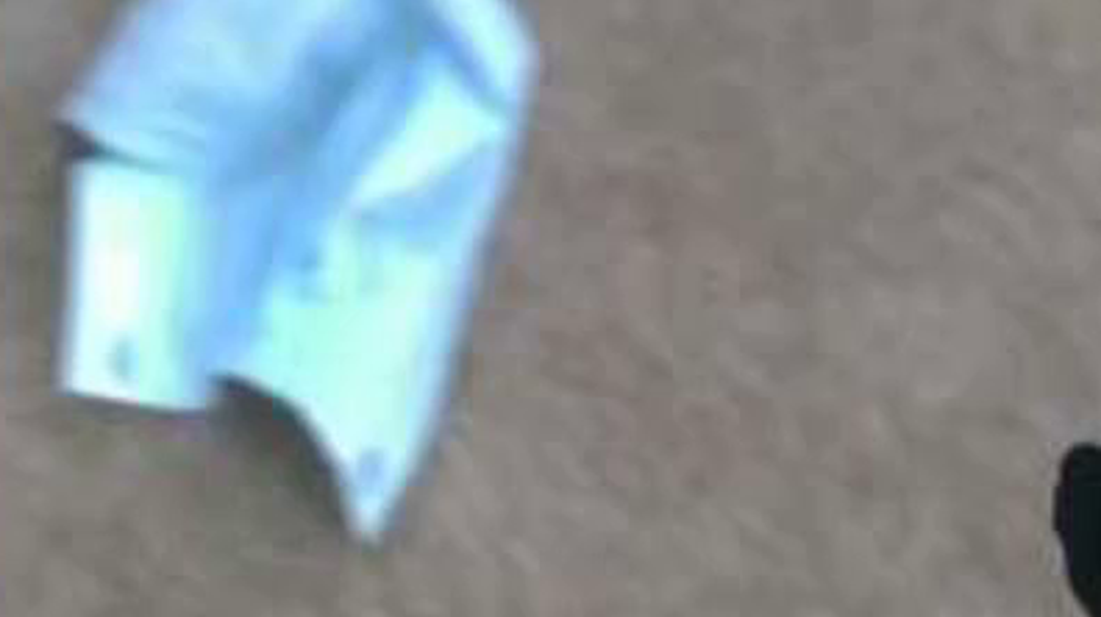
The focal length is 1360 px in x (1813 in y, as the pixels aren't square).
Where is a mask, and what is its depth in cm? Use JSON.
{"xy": [298, 176], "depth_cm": 27.2}
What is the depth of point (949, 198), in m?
0.351
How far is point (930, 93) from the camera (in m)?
0.371
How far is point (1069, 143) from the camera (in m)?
0.374
